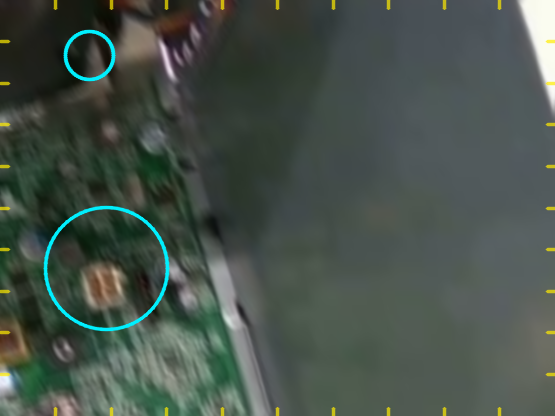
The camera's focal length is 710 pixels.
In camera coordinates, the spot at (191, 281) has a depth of 215mm.
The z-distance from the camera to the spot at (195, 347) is 211mm.
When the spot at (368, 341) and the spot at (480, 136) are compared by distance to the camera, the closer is the spot at (480, 136).
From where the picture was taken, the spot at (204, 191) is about 232mm away.
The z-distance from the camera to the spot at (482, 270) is 108mm.
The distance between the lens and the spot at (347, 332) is 157mm.
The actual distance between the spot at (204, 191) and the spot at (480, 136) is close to 139mm.
